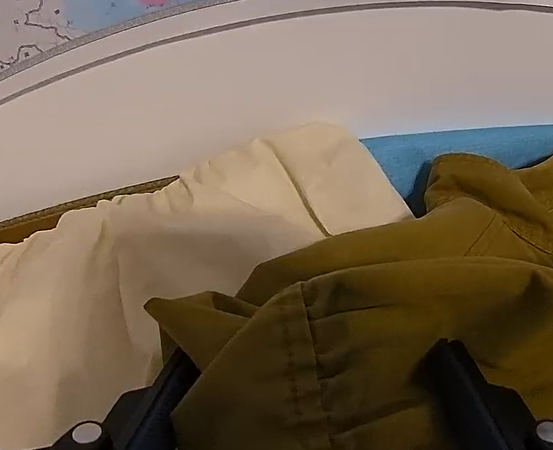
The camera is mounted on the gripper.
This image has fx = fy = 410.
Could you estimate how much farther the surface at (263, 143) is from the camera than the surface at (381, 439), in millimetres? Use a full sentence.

The additional distance from the camera to the surface at (263, 143), beyond the surface at (381, 439), is 149 mm.

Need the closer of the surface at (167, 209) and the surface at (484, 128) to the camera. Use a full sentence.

The nearer to the camera, of the surface at (167, 209) and the surface at (484, 128), is the surface at (167, 209).

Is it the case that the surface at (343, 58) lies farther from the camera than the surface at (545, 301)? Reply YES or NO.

YES

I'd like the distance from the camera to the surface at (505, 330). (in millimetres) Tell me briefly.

The depth of the surface at (505, 330) is 107 mm.

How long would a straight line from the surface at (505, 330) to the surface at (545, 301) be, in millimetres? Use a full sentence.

Going straight from the surface at (505, 330) to the surface at (545, 301) covers 16 mm.

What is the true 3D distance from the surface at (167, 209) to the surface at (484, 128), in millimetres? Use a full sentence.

The distance from the surface at (167, 209) to the surface at (484, 128) is 221 mm.

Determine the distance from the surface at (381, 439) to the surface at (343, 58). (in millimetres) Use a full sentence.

As the crow flies, the surface at (381, 439) to the surface at (343, 58) is 210 mm.

